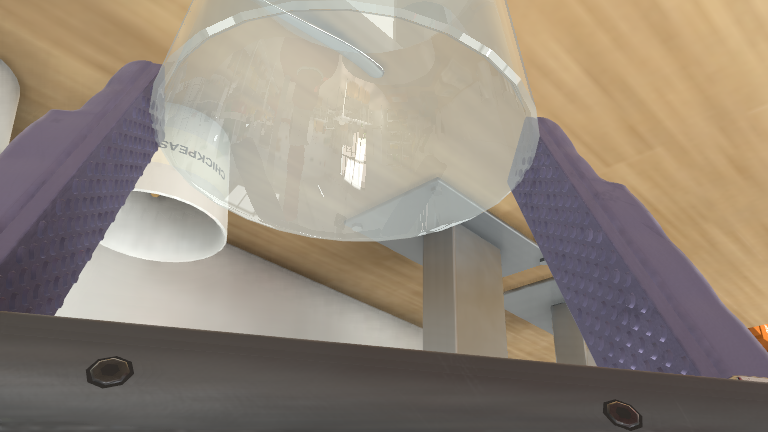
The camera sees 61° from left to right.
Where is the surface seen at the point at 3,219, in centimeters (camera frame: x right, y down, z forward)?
(-6.4, 0.1, 10.9)

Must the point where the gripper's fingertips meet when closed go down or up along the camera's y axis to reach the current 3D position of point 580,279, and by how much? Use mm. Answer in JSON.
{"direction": "down", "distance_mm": 43}

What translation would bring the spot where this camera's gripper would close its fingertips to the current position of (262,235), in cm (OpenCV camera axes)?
(-11.4, 4.8, 46.8)

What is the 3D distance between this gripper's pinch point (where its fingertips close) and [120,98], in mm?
69

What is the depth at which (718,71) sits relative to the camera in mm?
451

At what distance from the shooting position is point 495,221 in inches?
24.62

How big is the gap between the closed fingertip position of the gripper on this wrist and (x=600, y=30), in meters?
0.279

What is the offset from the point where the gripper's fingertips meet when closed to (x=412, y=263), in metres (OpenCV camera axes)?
(0.043, 0.081, 0.513)

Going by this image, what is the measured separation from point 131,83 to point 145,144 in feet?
0.054

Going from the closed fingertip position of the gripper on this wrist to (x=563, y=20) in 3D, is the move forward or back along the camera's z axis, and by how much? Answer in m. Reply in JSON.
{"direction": "forward", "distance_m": 0.210}

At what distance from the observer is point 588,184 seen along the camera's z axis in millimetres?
165

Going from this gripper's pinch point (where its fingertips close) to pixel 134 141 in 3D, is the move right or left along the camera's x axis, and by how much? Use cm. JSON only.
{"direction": "left", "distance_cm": 5.3}

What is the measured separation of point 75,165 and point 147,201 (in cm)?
44.1

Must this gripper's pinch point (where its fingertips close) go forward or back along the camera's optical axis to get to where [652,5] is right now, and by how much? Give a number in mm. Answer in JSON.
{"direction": "forward", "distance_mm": 197}

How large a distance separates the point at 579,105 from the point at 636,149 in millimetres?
79

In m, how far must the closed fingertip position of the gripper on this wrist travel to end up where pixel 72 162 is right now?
0.092

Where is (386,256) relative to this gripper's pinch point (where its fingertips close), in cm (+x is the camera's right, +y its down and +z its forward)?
(1.5, 7.2, 50.0)

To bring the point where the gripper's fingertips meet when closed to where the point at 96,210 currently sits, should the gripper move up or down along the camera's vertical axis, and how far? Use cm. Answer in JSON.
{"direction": "down", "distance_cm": 2.7}

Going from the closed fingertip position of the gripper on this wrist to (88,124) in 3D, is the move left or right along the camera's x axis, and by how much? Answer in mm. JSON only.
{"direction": "left", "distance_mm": 54}

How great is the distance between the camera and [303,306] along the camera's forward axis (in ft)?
2.412
